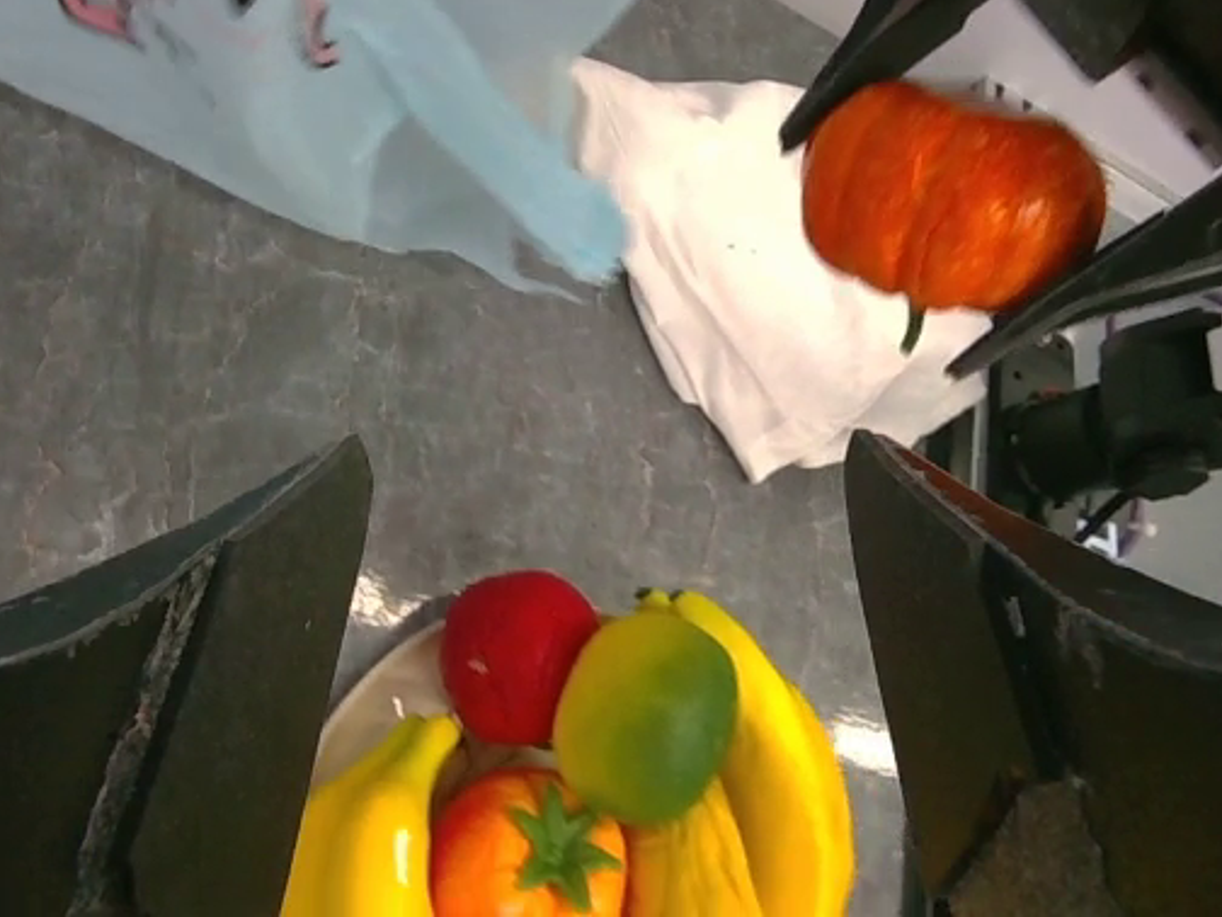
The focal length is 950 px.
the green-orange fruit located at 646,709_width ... 6.1 centimetres
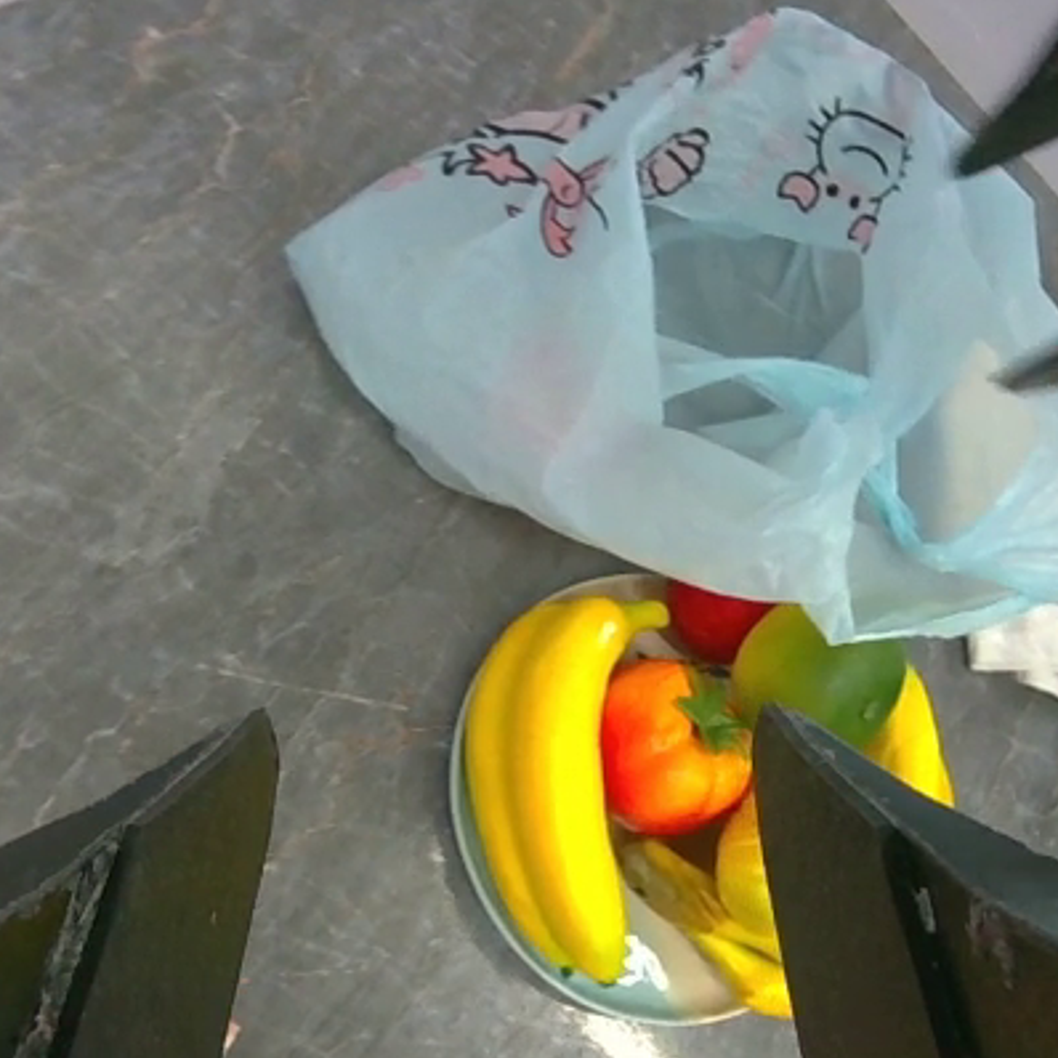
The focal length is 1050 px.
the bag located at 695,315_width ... 28.0 centimetres
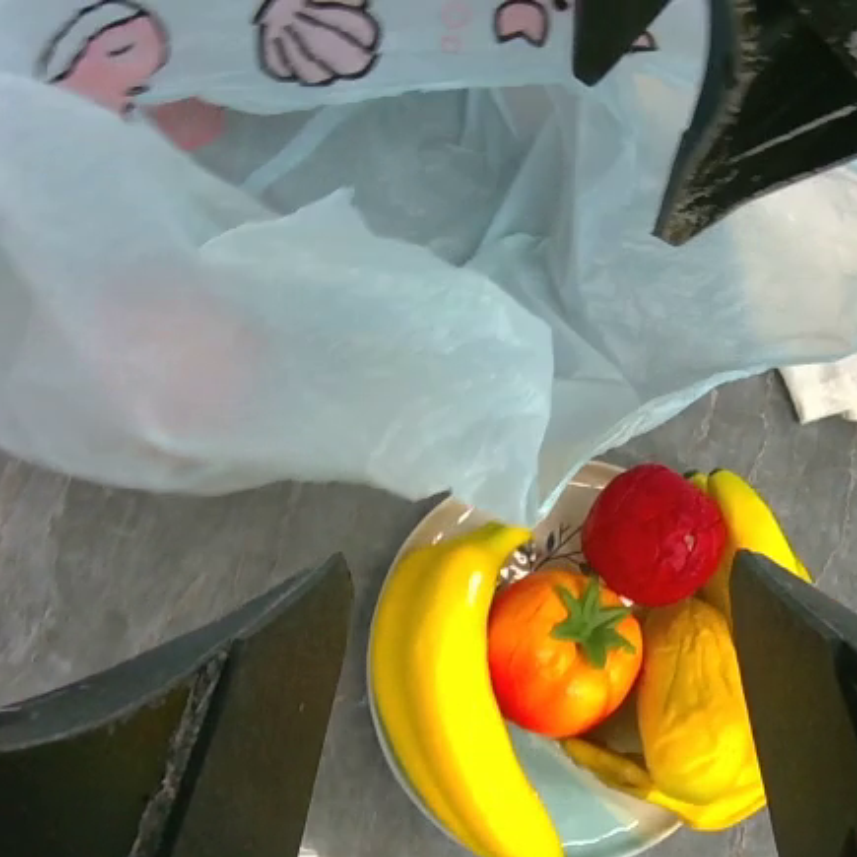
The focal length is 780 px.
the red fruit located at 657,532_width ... 6.4 centimetres
